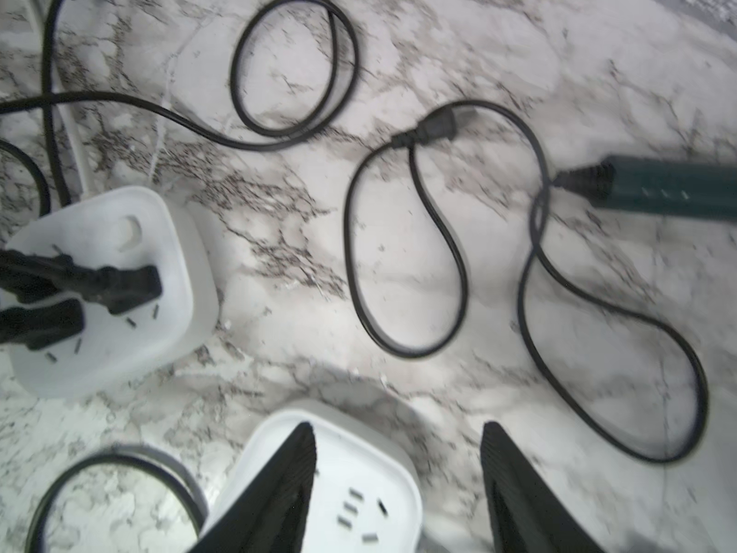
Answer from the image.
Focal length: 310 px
- To reach the white socket block at 125,229 starting at the black plug at 447,120, which would be the wrong way to move in the image, right or left?
(A) right
(B) left
- A
- After the white socket block at 125,229 and the black plug at 447,120 trade places, the black plug at 447,120 ends up on which side of where it started in the image, right or left?
(A) right
(B) left
- B
